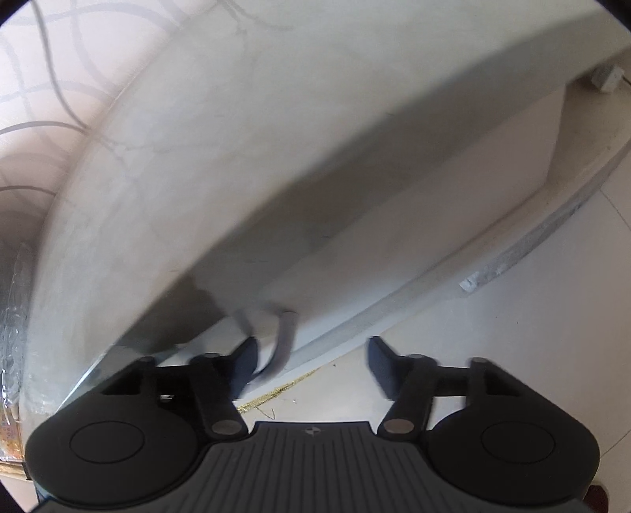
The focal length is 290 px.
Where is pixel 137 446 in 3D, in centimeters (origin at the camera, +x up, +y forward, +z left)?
(-3.6, 4.6, 3.7)

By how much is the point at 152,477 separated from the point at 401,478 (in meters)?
0.05

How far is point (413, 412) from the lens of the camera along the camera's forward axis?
0.06 metres

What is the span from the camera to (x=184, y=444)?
0.162 feet

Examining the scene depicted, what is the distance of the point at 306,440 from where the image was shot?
2.13 inches

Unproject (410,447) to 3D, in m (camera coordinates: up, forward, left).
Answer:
(-0.036, 0.051, -0.020)

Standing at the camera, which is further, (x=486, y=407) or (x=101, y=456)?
(x=486, y=407)

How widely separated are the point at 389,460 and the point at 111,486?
0.176ft

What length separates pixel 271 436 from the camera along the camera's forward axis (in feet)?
0.18

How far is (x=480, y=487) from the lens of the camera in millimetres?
37

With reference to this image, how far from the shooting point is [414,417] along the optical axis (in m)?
0.06

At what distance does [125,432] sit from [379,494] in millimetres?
54

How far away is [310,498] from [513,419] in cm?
5.0

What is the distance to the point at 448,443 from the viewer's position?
5.0cm

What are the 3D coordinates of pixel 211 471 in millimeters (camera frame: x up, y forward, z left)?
(-37, 43, 19)

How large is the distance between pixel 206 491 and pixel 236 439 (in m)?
0.02

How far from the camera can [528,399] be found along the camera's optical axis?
0.191 ft

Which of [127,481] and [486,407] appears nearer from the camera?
[127,481]

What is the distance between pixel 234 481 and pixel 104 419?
36 millimetres

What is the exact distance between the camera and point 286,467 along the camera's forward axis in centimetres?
4.6
